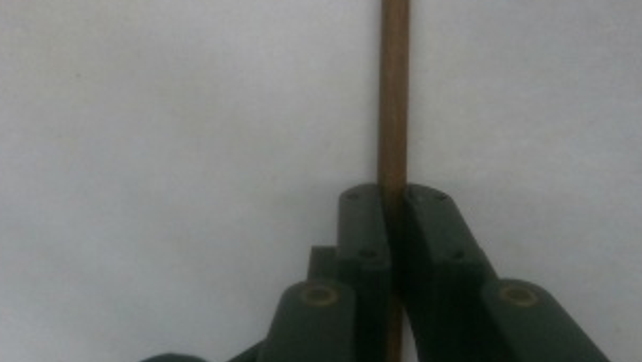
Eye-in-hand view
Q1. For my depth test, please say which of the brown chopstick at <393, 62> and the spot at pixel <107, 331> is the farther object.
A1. My answer is the spot at pixel <107, 331>.

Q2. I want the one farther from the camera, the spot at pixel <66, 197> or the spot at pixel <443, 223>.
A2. the spot at pixel <66, 197>

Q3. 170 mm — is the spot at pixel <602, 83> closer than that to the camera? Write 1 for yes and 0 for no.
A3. 1

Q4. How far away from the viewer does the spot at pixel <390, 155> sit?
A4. That's 102 mm.

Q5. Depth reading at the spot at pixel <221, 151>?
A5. Roughly 111 mm.

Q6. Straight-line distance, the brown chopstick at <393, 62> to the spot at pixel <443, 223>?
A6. Estimated: 41 mm.

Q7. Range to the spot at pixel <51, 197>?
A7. About 119 mm from the camera.

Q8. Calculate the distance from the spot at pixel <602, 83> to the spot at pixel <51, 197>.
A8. Around 133 mm.

